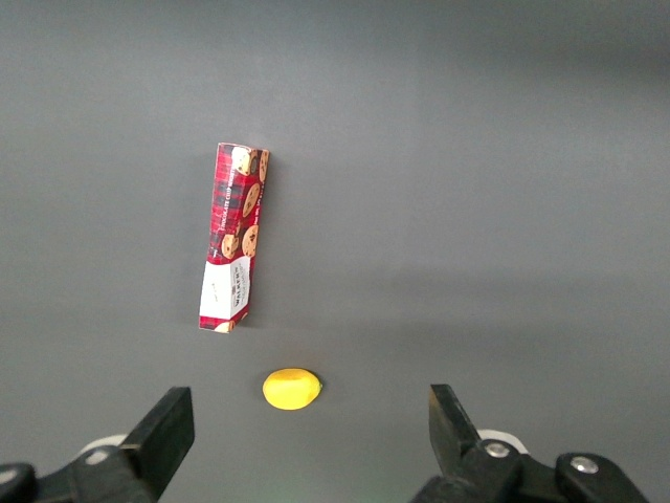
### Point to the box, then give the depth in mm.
x=235, y=238, 496 mm

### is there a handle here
No.

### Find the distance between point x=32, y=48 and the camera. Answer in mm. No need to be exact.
507 mm.

